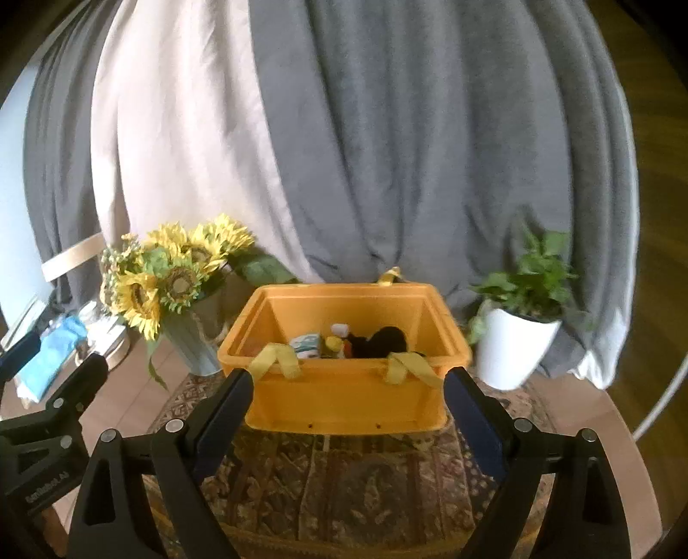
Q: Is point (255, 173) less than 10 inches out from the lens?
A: No
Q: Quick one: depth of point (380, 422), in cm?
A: 34.0 centimetres
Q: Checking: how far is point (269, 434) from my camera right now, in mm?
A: 335 millimetres
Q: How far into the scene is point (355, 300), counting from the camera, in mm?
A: 432 millimetres
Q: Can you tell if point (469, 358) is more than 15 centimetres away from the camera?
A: Yes
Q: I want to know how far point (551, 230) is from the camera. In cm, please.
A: 33.3 centimetres
